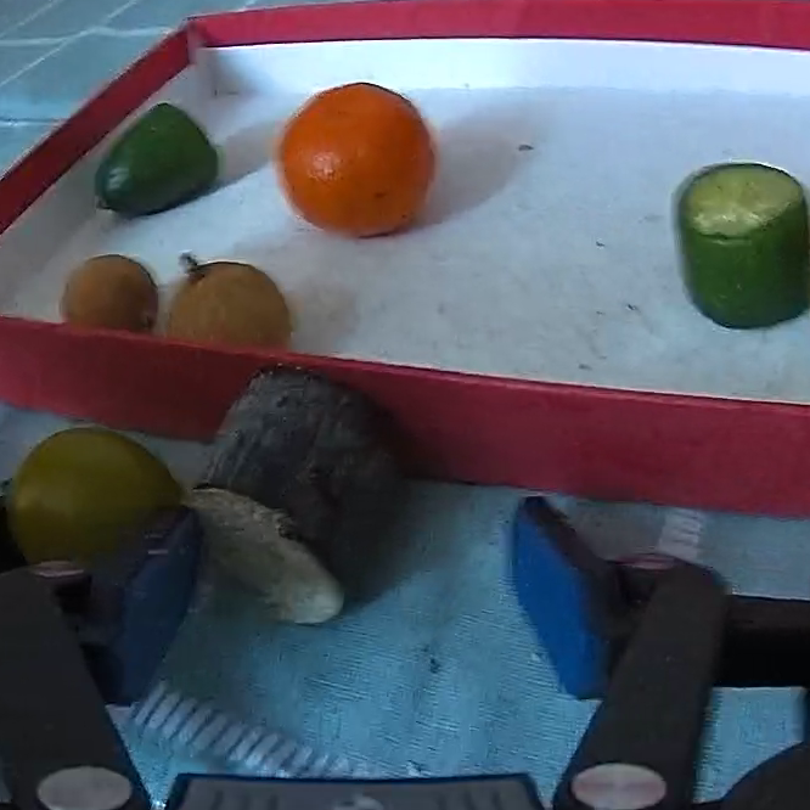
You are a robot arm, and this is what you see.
Suppose the avocado and the dark eggplant chunk @ <315, 470> swapped positions. From the camera's view, which side of the dark eggplant chunk @ <315, 470> would the avocado sit on, left or right?
right

In a re-render with exponential distance fog, which would show stronger contrast, the dark eggplant chunk @ <315, 470> or the avocado?
the dark eggplant chunk

Is a right pan the correct fix for the red shallow box @ <558, 439> being off-centre?
yes

Working rightmost-first in the camera view, which should be grasped before the other, the cucumber chunk @ <743, 245> or the dark eggplant chunk @ <315, 470>?
the cucumber chunk

Would turning the camera right swing it toward or away from the avocado?
away from

Sweeping your eyes across from the left edge, would the red shallow box @ <558, 439> be seen before or after the midpoint?
after

